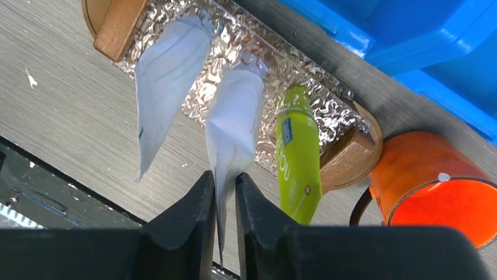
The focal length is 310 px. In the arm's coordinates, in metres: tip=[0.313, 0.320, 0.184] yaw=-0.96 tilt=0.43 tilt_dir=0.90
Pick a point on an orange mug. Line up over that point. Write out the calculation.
Orange mug: pixel (420, 157)
Going straight down, the gripper lands at: (249, 79)
Gap right in the image ≈ 0.150 m
Gap up in the image ≈ -0.048 m
Image right, in the arm's axes = (cos(yaw), sin(yaw)) = (cos(-0.96), sin(-0.96)) = (0.574, -0.819)
Image up, in the arm's axes = (-sin(yaw), cos(yaw)) = (0.819, 0.574)
Move = gap right * image right + gap up * image up = 0.150 * (0.574, -0.819) + (-0.048) * (0.819, 0.574) = (0.047, -0.150) m
Goal = tip + move = (0.313, 0.320) + (0.047, -0.150) = (0.360, 0.170) m
Distance to move = sqrt(0.047^2 + (-0.150)^2) = 0.157 m
Lined up before moving (within 0.02 m)? 0.157 >= 0.02, so no
